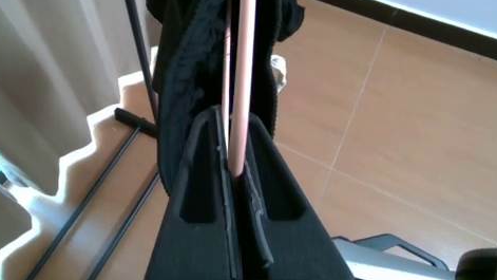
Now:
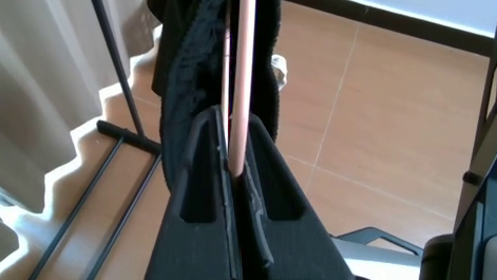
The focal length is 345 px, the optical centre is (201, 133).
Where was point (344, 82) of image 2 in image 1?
[367, 85]
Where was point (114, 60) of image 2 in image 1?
[138, 48]
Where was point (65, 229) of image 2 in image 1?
[78, 214]
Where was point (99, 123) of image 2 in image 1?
[117, 110]
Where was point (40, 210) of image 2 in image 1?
[54, 193]
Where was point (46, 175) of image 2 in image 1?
[61, 159]
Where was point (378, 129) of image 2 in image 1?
[399, 135]
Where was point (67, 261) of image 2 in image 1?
[78, 245]
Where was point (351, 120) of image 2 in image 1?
[372, 124]
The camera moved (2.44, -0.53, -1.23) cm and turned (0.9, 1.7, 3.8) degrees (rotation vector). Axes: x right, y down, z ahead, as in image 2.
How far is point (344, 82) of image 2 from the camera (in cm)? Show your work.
Match in image 1: (367, 85)
Lens distortion: small
Without the rotation = (367, 85) rotated by (-0.9, -1.7, -3.8) degrees = (351, 81)
Parallax in x = 351 − 344 = 7 px, too small to triangulate
Estimated depth ≈ 143.6 cm
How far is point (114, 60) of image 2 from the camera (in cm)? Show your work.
Match in image 1: (138, 48)
Lens distortion: small
Without the rotation = (138, 48) rotated by (-0.9, -1.7, -3.8) degrees = (122, 58)
Parallax in x = 122 − 114 = 8 px, too small to triangulate
Estimated depth ≈ 87.3 cm
